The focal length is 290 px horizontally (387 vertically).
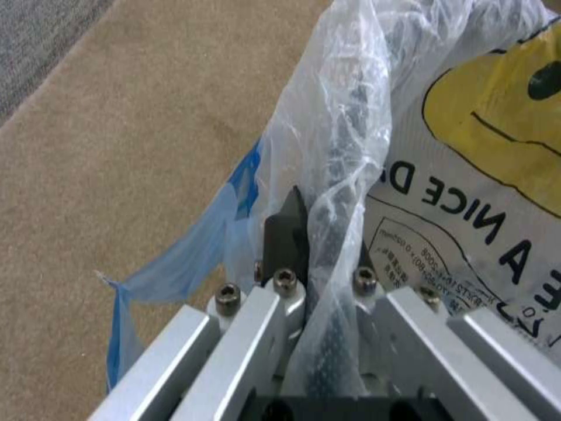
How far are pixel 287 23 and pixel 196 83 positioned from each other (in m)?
0.224

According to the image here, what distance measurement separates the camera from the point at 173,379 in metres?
0.071

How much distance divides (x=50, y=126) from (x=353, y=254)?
45.5 centimetres

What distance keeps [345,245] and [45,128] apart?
454 mm

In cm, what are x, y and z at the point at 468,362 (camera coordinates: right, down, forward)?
(4.4, 2.6, 6.8)

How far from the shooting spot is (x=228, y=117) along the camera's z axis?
472 millimetres

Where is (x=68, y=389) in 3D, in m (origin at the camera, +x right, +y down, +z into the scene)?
(-0.235, 0.145, 0.314)

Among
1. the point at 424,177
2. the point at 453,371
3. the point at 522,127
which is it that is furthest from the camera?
the point at 424,177

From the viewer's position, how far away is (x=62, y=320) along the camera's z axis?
12.97 inches

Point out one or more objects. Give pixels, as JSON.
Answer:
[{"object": "clear smiley-face bag", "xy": [468, 175]}]

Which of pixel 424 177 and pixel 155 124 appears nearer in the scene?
pixel 424 177

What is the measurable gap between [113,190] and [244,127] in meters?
0.207

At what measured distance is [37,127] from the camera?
0.381 m

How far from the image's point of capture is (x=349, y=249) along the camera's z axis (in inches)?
3.93

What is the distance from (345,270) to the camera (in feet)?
0.322

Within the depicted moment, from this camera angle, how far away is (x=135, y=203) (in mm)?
390

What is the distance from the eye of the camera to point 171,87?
1.500 feet
